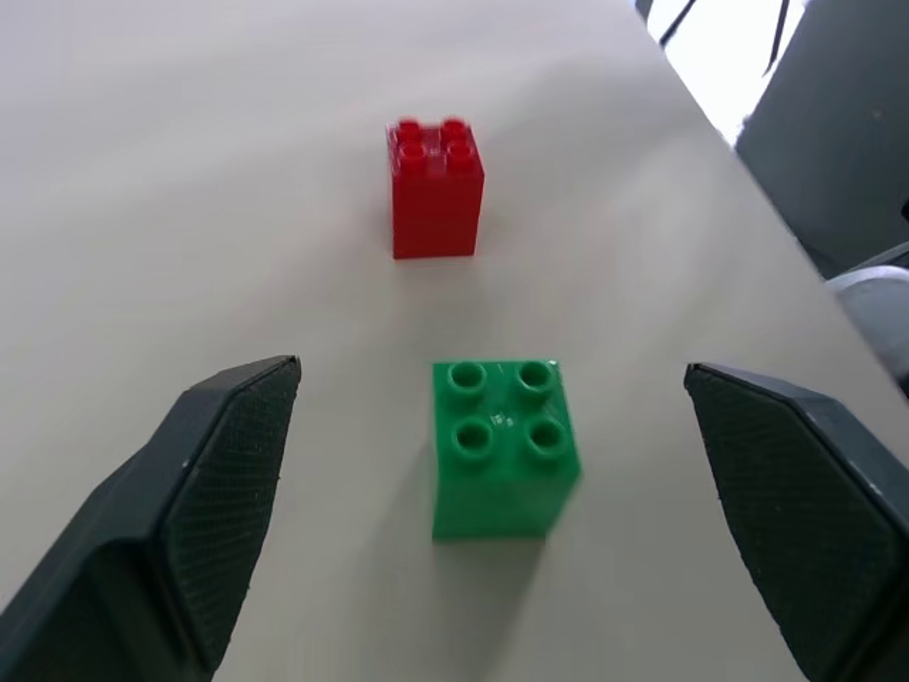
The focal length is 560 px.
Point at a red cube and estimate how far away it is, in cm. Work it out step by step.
Pixel: (435, 186)
Opposite edges: (434, 124), (440, 256)
Size in pixels = √((440 − 434)² + (256 − 124)²) = 132 px
True size ≈ 4.9 cm
Depth = focal length × true size / size in pixels = 560 × 4.9 / 132 = 20.8 cm
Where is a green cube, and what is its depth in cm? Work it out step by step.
Pixel: (503, 446)
Opposite edges: (435, 449), (575, 449)
Size in pixels = 575 − 435 = 140 px
True size ≈ 3.0 cm
Depth = focal length × true size / size in pixels = 560 × 3.0 / 140 = 12.0 cm
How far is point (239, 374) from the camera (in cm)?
8.8
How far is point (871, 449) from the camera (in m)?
0.067
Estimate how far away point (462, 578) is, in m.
0.139
